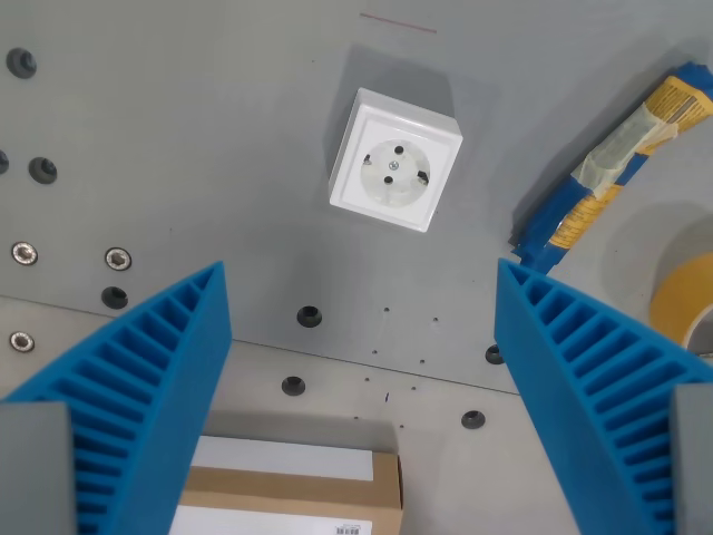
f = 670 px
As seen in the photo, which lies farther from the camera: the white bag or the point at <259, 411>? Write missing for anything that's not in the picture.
missing

Does the white socket lie beyond 700 millimetres of the camera? Reply YES or NO. Write missing for anything that's not in the picture.
NO

What distance separates the tabletop at <201, 145> from the camera (mm)? Roughly is fine. Write missing for anything that's not in the picture.
426

Give me the depth of the point at <374, 389>. In mm, please. Roughly is fine.
507

